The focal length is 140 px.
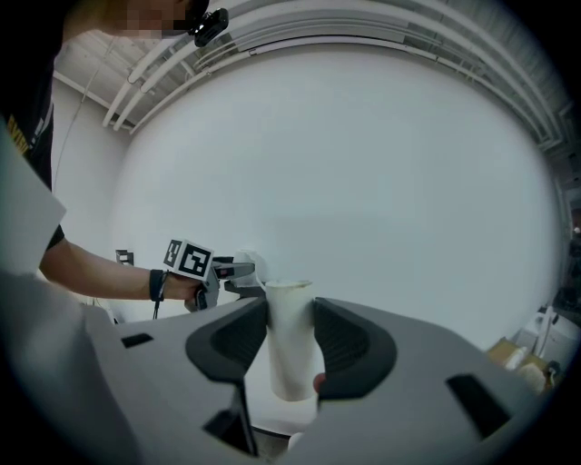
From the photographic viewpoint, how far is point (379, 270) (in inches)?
13.22

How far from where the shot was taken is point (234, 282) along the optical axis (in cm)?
34.1

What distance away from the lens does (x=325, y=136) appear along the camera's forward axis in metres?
0.406

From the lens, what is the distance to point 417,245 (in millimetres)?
315

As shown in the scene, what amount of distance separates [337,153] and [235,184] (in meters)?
0.363

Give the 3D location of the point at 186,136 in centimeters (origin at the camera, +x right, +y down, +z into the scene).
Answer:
(-59.5, -52.7, 58.1)

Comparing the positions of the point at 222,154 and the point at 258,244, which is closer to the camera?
the point at 258,244

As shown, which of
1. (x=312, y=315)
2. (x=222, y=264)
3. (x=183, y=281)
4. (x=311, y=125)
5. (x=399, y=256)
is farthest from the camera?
(x=311, y=125)

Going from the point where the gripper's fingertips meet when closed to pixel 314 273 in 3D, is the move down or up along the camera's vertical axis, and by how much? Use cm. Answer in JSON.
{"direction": "down", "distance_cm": 7.6}

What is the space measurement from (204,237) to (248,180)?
0.270 meters

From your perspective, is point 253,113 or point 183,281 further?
point 253,113

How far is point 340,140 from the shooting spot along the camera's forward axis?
394 mm

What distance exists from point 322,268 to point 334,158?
0.338 meters

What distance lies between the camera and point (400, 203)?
33.7 cm

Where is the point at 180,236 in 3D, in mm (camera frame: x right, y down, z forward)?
(-481, 35, 502)

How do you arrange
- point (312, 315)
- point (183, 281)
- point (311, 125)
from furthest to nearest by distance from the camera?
point (311, 125) → point (183, 281) → point (312, 315)

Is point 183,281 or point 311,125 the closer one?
point 183,281

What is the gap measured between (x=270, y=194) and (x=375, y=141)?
1.302 ft

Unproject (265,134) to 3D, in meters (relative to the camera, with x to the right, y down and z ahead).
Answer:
(-0.095, -0.357, 0.457)

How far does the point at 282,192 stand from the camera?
41.7 centimetres

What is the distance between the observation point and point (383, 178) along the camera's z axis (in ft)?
1.163

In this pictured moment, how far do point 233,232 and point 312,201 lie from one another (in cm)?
27.8

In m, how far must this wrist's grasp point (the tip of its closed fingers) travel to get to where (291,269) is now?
0.291

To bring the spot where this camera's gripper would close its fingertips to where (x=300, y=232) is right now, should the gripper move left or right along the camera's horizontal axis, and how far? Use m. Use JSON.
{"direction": "right", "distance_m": 0.035}

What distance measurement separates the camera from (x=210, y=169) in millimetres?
498

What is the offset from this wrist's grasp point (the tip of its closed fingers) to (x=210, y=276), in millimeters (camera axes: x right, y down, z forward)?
(-156, 44, 139)

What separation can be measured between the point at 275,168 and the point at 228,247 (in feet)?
1.021
